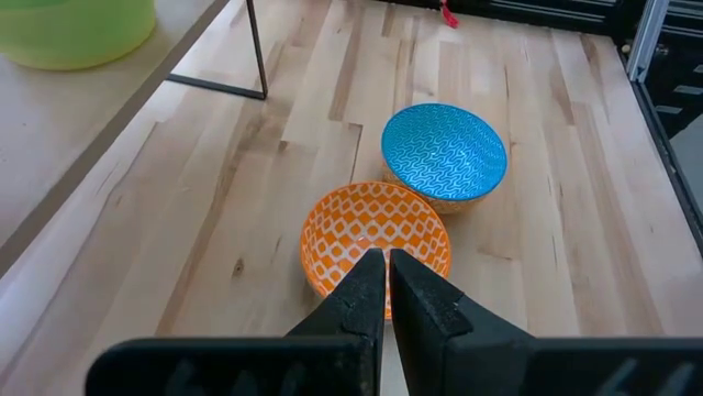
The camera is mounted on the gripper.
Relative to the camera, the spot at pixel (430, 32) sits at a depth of 54.4 cm.
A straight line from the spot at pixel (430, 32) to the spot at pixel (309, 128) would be 27.5 cm long.
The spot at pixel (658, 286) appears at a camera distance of 33.5 cm.
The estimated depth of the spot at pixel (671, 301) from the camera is 32.7 cm.
